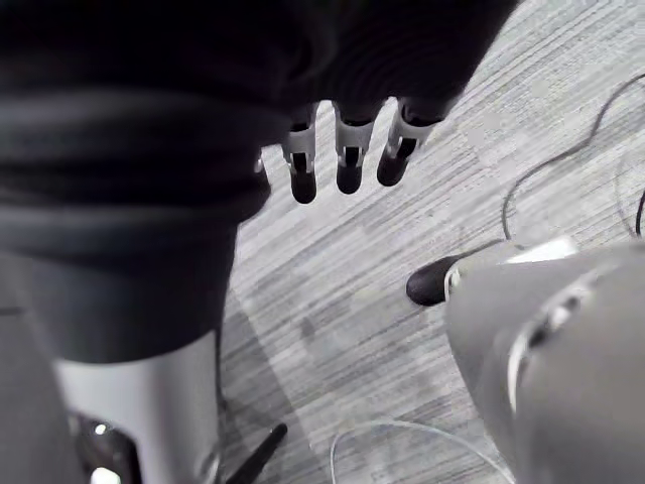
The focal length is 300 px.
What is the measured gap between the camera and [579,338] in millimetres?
110

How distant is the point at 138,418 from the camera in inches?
2.56

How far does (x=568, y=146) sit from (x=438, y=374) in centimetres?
46.5

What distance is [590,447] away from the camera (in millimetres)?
97

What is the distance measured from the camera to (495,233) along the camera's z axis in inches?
22.07

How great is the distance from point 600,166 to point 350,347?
0.546 metres

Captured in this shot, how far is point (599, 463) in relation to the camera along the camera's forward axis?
0.094 meters

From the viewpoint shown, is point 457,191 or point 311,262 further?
point 311,262

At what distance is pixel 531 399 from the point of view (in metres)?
0.120

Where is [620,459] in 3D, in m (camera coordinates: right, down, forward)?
(0.091, 0.061, 0.087)

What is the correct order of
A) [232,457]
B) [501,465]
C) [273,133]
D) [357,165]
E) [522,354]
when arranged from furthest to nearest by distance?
[232,457] > [501,465] > [357,165] > [522,354] > [273,133]

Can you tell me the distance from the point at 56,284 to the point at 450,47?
88 mm

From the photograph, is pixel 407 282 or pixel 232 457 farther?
pixel 232 457

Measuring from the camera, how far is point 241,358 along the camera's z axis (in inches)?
28.47

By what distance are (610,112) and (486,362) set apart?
61.6 centimetres

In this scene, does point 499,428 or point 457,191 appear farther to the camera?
point 457,191

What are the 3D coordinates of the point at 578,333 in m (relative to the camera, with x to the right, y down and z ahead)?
(0.096, 0.029, 0.110)

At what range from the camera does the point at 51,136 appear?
0.043 m

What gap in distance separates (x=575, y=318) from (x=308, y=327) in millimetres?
580

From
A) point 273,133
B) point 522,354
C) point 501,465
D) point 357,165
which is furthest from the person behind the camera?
point 501,465

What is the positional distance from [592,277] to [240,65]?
0.149 meters

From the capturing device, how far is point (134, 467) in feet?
0.223

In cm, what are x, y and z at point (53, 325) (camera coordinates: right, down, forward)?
(-4.7, 1.3, 5.5)
